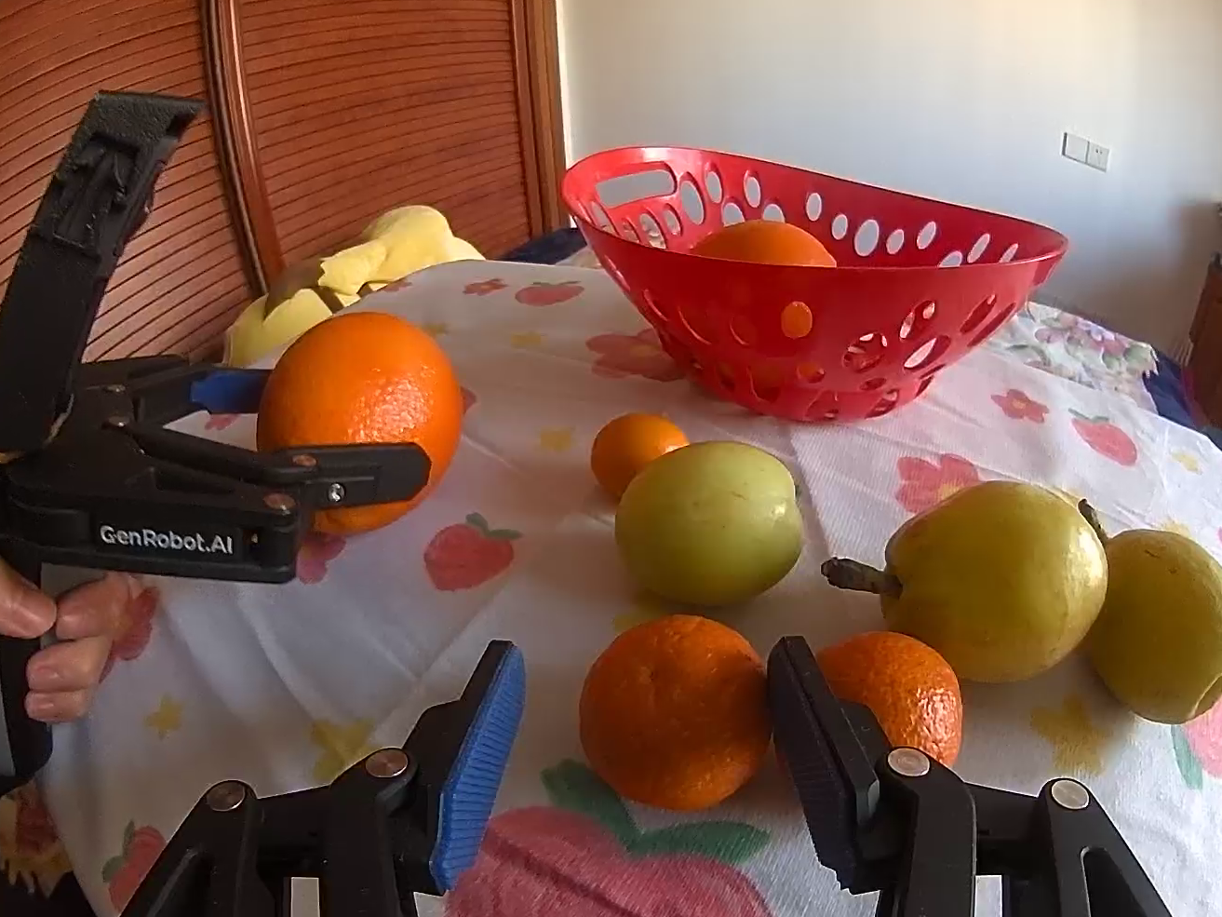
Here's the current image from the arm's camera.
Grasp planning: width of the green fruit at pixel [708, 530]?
It's about 5.3 centimetres across.
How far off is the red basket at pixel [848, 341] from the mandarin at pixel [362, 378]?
I get 16.7 centimetres.
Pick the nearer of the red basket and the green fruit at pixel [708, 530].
The green fruit is closer to the camera.
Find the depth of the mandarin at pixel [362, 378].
About 16.9 centimetres.
